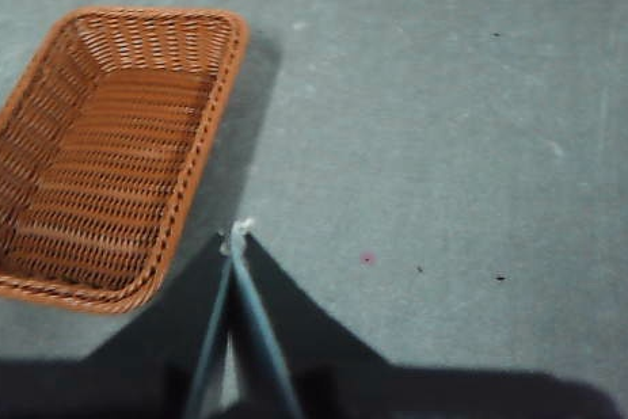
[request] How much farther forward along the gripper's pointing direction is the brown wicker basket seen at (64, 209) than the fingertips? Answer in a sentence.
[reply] To be level with the brown wicker basket seen at (64, 209), the gripper must still advance 325 millimetres.
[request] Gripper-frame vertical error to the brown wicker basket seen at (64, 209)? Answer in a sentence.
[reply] The up/down offset of the brown wicker basket seen at (64, 209) from the tool axis, in the tool frame, is 171 millimetres down.
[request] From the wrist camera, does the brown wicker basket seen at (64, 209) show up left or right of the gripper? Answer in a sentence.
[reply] Relative to the gripper, the brown wicker basket seen at (64, 209) is on the left.
